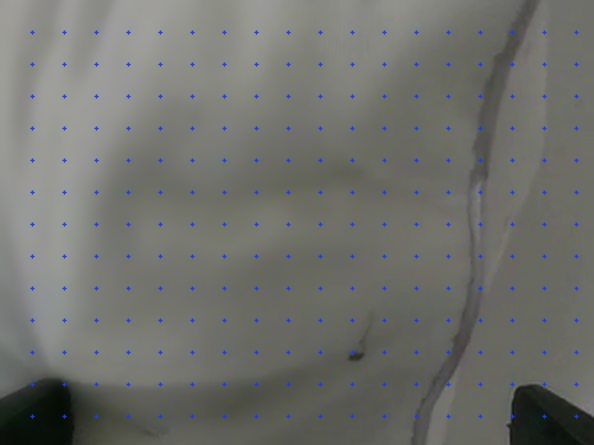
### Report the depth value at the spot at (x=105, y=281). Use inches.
5.3 inches

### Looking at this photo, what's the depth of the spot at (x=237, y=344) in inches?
5.2 inches

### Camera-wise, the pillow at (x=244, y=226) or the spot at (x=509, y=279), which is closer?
the pillow at (x=244, y=226)

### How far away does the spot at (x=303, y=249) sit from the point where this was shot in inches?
5.1 inches

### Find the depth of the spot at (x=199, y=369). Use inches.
5.3 inches

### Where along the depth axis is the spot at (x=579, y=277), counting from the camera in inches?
10.0 inches

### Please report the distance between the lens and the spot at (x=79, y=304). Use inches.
5.4 inches

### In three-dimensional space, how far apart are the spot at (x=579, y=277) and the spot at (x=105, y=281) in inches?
6.9 inches

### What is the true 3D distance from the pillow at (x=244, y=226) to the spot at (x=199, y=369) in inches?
1.0 inches

